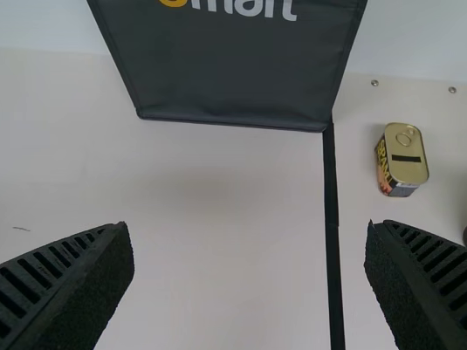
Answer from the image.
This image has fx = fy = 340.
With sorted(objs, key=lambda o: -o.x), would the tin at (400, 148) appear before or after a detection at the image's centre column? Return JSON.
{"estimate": "before"}
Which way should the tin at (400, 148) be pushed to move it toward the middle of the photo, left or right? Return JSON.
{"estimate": "left"}
